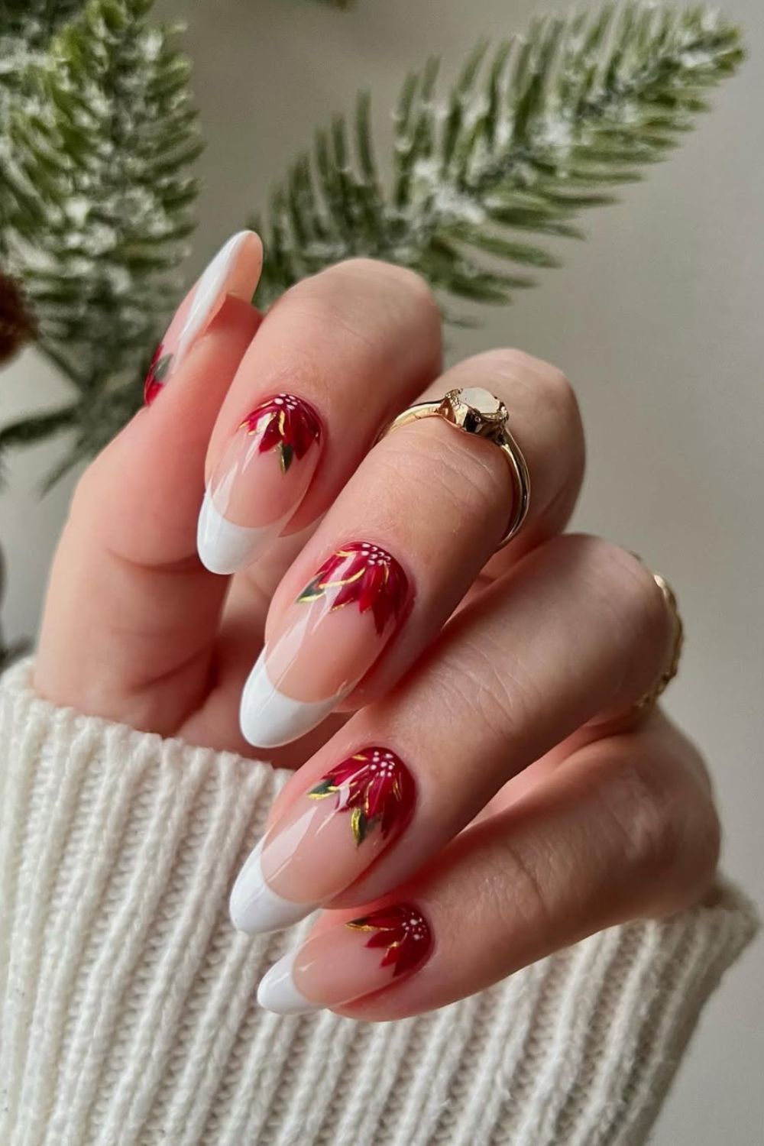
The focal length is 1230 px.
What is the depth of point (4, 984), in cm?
12.9
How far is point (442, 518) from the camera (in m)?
0.10
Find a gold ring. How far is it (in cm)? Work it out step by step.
Pixel: (481, 425)
Edge pixels: (445, 394), (529, 500)
Span in the image = √((529 - 445)² + (500 - 394)²) = 135 px
True span ≈ 1.2 cm
Distance from the camera = focal length × true span / span in the image = 1230 × 1.2 / 135 = 10.9 cm
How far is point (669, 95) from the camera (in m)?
0.14
